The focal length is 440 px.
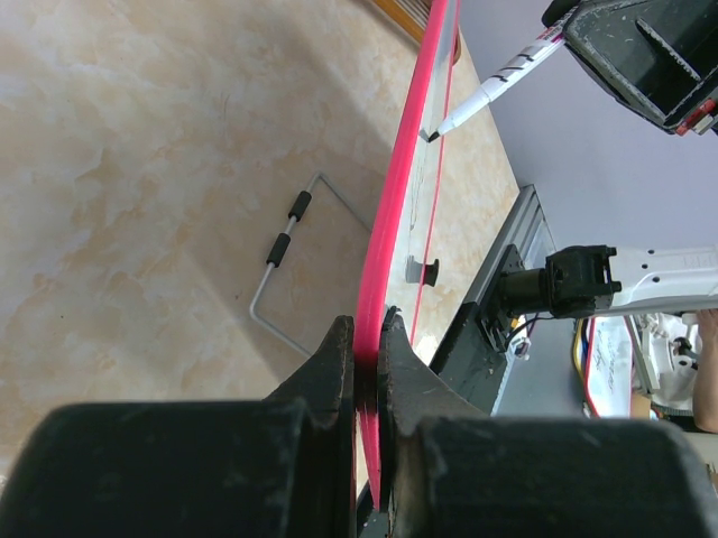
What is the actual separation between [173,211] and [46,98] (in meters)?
0.09

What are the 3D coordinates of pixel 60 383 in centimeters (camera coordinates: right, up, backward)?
(-15.0, -5.6, -21.4)

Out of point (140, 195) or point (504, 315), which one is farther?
point (504, 315)

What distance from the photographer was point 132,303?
0.25 meters

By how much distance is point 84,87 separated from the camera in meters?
0.24

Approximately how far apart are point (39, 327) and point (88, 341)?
2.2 cm

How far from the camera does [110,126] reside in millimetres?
250

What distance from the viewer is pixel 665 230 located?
778mm

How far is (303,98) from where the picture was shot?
0.38 meters

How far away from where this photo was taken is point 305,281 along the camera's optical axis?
35.2cm

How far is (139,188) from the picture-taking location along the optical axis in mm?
258

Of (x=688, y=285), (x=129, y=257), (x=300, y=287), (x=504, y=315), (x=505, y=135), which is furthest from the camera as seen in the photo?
(x=505, y=135)

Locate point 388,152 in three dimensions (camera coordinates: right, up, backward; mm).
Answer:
(26, 127, -475)

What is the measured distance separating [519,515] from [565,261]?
574 millimetres

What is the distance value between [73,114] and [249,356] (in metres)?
0.18

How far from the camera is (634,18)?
19.9 centimetres

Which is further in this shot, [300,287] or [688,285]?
[688,285]

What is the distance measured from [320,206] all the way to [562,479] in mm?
352

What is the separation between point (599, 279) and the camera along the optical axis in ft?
1.74

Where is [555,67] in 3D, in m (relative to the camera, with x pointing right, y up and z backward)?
(0.318, 0.336, -0.721)

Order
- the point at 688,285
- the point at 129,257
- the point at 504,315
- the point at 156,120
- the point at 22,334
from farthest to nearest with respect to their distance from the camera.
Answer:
the point at 504,315 → the point at 688,285 → the point at 156,120 → the point at 129,257 → the point at 22,334

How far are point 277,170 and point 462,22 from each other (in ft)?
1.92

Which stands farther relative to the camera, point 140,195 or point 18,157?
point 140,195
